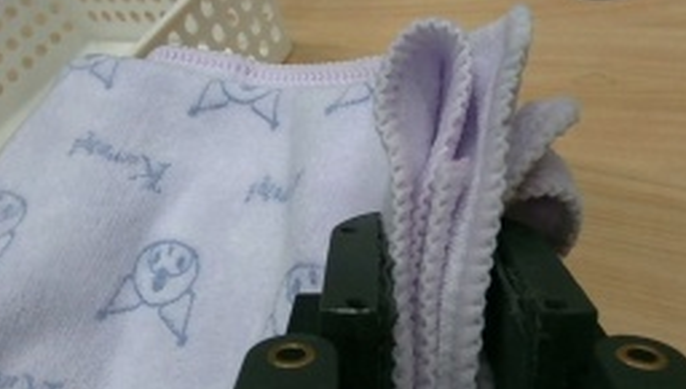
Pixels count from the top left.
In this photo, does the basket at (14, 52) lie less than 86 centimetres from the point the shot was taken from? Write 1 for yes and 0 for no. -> 1
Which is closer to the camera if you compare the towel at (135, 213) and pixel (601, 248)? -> the towel at (135, 213)
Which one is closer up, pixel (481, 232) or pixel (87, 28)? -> pixel (481, 232)
